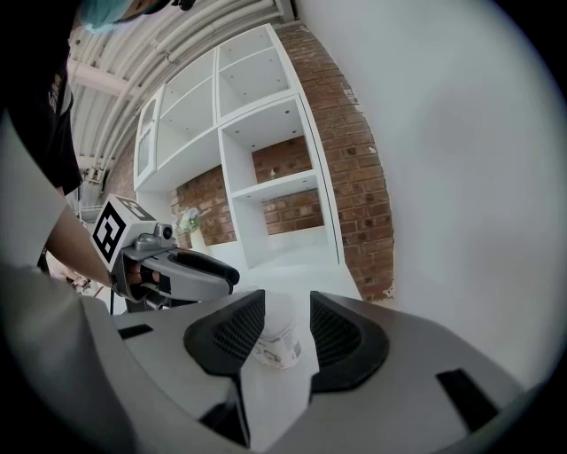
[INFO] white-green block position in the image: No white-green block visible.
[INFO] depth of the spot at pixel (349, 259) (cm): 63.1
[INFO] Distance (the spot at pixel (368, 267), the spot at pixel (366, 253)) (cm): 8.1
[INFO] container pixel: (275, 342)
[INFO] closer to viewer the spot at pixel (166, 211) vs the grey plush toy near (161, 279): Grey plush toy not visible.
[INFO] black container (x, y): Not visible.
